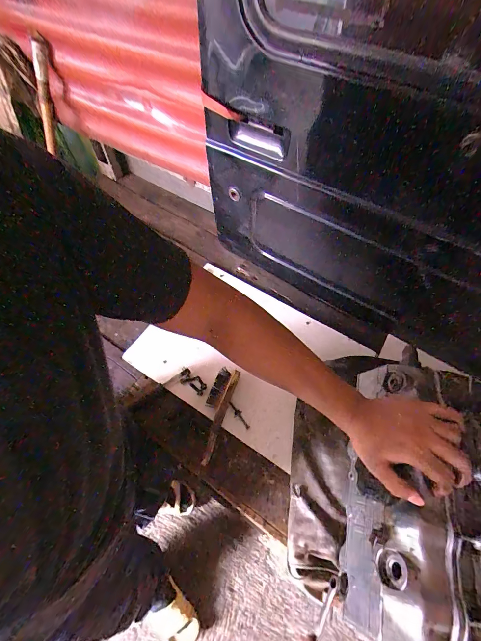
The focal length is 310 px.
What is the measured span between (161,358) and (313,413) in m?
0.377

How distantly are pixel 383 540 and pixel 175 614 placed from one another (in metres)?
0.983

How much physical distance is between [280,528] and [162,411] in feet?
1.124

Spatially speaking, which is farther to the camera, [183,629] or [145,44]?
[183,629]

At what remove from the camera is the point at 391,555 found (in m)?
0.341

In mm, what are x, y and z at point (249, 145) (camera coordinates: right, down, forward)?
(17, -329, 579)

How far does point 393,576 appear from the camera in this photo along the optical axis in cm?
32.9

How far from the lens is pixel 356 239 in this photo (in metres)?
0.613

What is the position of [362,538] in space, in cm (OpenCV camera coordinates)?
(15.0, 26.7, 37.8)

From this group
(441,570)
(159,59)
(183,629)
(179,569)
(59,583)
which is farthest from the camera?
(179,569)

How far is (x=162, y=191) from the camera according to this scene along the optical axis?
1.050 m

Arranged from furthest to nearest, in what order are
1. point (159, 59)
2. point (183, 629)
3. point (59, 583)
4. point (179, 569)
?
1. point (179, 569)
2. point (183, 629)
3. point (159, 59)
4. point (59, 583)

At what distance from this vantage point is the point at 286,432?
656mm

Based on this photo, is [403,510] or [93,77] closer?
[403,510]

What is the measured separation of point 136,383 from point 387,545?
1.877 feet

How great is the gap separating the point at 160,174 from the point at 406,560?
109.0 centimetres

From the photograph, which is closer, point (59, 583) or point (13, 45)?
point (59, 583)

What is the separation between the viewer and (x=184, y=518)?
1.140 m

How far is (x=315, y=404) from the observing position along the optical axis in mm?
405

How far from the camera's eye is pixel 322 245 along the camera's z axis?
2.281ft

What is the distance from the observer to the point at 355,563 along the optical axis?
372 millimetres

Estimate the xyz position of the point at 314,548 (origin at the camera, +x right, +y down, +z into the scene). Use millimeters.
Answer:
(130, 399, 540)

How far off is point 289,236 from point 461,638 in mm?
674
